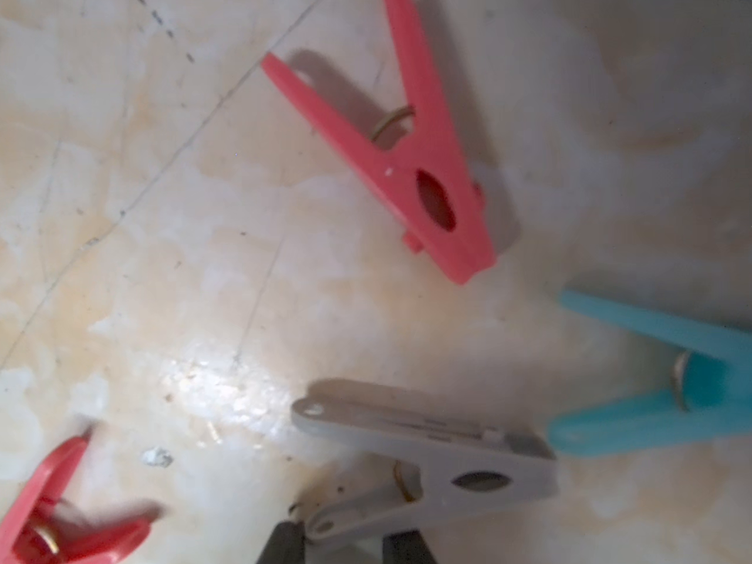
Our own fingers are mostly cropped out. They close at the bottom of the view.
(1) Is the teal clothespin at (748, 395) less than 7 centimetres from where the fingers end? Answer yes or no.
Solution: no
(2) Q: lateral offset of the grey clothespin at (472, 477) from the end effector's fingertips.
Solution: right 1.1 inches
